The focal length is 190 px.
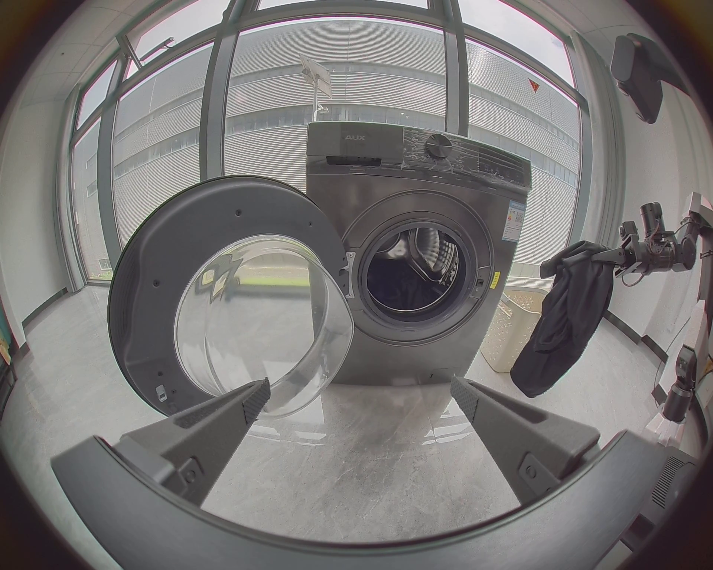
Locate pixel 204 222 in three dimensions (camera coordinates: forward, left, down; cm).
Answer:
(18.1, 17.5, -7.1)

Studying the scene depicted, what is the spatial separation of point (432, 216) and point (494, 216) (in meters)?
0.17

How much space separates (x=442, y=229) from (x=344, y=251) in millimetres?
249

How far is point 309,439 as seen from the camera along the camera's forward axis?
49.5 centimetres

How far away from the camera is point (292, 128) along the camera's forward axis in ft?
3.09

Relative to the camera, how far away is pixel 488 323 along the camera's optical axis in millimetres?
562

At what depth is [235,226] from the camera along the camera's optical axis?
0.21 metres

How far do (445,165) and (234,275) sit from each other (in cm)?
46.3

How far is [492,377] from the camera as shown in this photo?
0.71 meters

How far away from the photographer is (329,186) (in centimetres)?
40.5

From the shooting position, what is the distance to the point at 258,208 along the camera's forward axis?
23.3 centimetres

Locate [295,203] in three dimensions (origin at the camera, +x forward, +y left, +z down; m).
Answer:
(0.280, 0.094, -0.125)

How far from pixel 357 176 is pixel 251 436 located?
0.81 meters

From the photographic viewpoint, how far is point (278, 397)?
27.6 cm

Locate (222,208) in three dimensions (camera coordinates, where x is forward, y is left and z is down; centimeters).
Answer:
(19.3, 16.0, -9.1)

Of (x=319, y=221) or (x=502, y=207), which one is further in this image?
(x=502, y=207)

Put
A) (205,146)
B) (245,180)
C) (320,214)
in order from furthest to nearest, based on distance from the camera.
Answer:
(205,146) > (320,214) > (245,180)

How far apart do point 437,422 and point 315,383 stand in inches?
20.62

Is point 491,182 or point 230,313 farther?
point 491,182

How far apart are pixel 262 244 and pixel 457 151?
45.4cm

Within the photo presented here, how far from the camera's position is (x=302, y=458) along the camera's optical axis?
1.434ft

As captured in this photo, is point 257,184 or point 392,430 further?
point 392,430

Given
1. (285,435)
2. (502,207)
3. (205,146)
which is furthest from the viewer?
(205,146)
